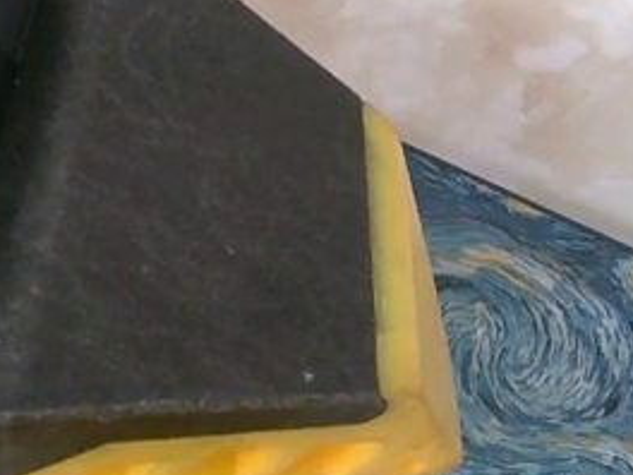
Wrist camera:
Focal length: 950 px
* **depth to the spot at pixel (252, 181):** 8 centimeters.
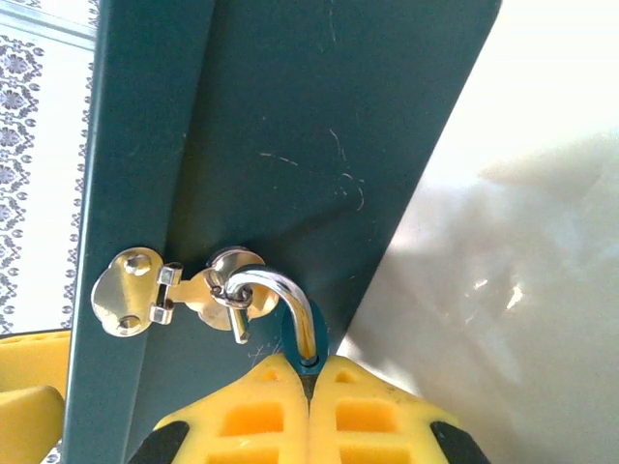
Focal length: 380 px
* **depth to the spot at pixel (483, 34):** 8 centimeters.
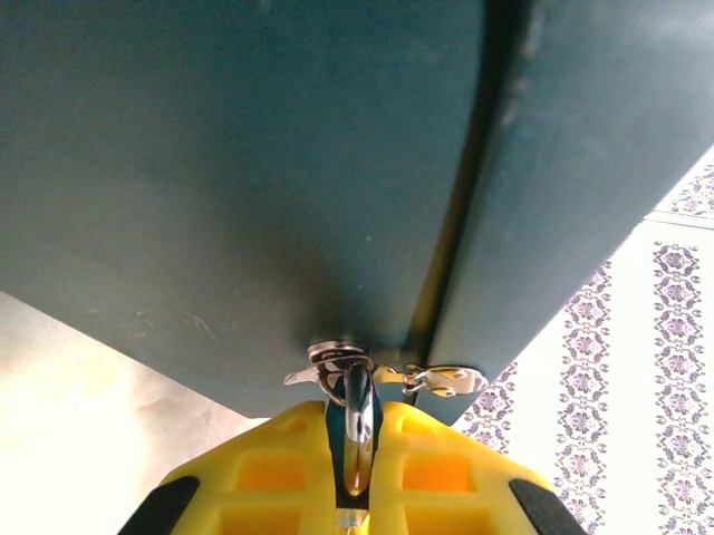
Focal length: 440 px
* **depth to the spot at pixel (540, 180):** 4 centimeters.
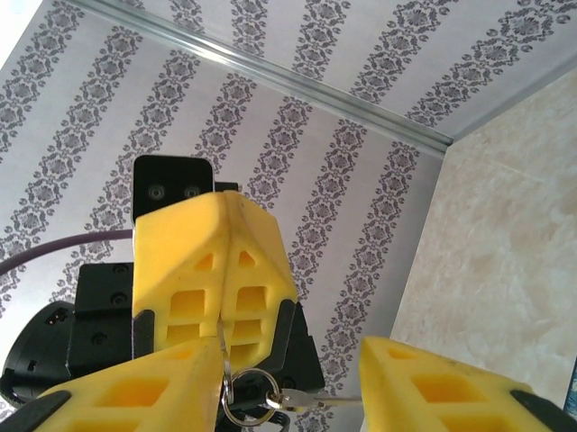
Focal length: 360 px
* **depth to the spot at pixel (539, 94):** 51 centimeters.
